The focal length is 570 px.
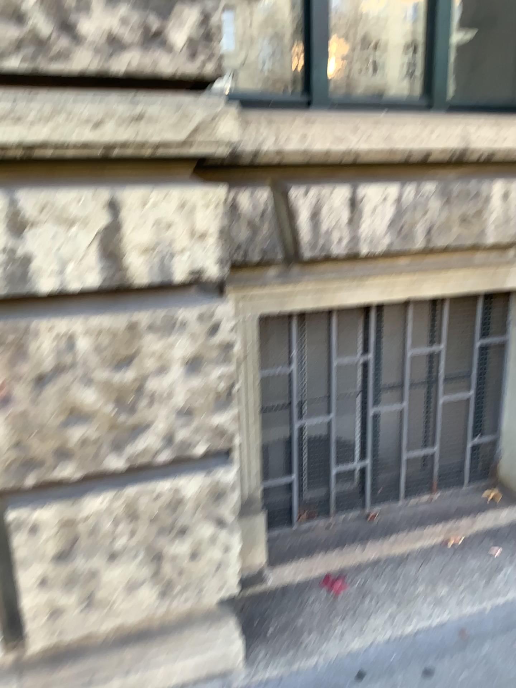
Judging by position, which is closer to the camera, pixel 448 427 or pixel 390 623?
pixel 390 623

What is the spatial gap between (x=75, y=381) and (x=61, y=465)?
0.24 m

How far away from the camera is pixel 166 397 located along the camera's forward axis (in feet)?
5.19

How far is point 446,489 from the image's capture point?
2748 mm

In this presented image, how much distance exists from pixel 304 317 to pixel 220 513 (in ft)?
2.73

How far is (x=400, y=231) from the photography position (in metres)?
2.08

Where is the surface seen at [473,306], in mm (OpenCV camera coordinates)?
(955, -133, 2521)

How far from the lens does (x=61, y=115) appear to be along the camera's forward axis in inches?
51.4

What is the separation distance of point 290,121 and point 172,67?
52 centimetres

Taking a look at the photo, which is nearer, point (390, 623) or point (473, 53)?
point (390, 623)

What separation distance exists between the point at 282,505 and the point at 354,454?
392mm

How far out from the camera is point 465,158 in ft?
6.97

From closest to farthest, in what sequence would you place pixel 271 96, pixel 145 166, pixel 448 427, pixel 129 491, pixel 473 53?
1. pixel 145 166
2. pixel 129 491
3. pixel 271 96
4. pixel 448 427
5. pixel 473 53

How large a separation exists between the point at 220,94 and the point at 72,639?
1.78 m

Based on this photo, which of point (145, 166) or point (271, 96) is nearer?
point (145, 166)

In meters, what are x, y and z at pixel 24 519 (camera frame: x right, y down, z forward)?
(-0.62, 0.49, 1.53)

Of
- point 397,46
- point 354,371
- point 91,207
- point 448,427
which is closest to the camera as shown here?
point 91,207

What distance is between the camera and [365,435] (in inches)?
98.5

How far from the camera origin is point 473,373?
8.55ft

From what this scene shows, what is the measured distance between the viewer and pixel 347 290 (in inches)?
83.3

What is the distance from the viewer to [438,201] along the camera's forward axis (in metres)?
2.09

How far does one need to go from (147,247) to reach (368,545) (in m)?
1.64

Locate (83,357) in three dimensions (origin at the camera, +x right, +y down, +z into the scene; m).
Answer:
(-0.45, 0.05, 1.48)
